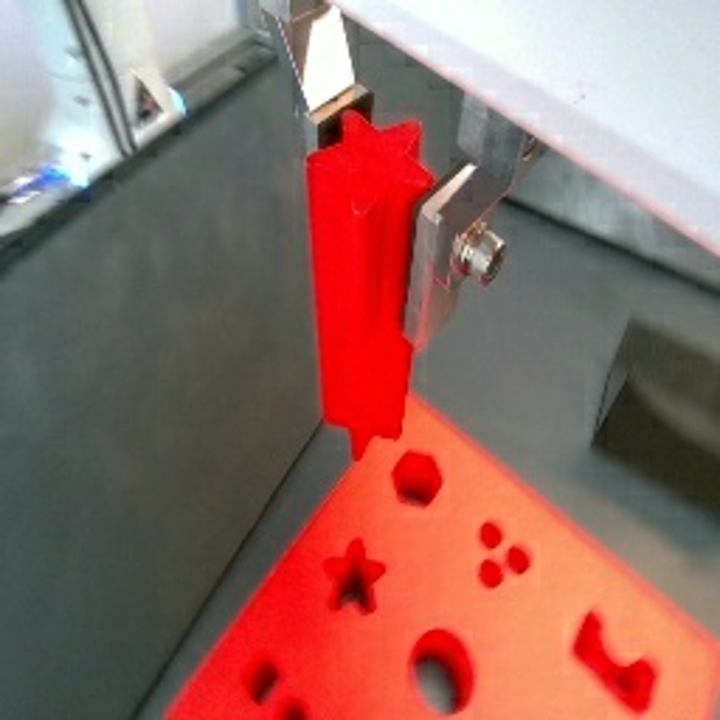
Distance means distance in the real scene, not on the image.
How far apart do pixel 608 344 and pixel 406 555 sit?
11.68 inches

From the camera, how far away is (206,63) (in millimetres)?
834

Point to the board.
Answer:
(310, 606)

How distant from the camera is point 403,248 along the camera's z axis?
0.410 ft

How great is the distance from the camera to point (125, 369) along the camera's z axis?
299 millimetres

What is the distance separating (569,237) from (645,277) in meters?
0.088

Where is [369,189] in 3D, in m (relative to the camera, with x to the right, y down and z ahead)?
(0.005, -0.034, 0.115)

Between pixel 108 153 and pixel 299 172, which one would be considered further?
pixel 108 153

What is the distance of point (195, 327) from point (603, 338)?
0.395m

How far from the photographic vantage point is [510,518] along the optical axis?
30.2 centimetres

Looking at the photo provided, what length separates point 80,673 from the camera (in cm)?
26.9

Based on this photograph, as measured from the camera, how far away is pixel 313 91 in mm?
126

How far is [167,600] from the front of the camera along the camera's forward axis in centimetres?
30.5

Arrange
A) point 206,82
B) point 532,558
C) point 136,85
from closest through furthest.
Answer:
point 532,558, point 136,85, point 206,82

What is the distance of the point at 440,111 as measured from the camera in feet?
1.753

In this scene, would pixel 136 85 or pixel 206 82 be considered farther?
pixel 206 82

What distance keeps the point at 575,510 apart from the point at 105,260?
0.383 metres

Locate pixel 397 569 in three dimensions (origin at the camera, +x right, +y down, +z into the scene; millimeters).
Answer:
(30, 101, 286)
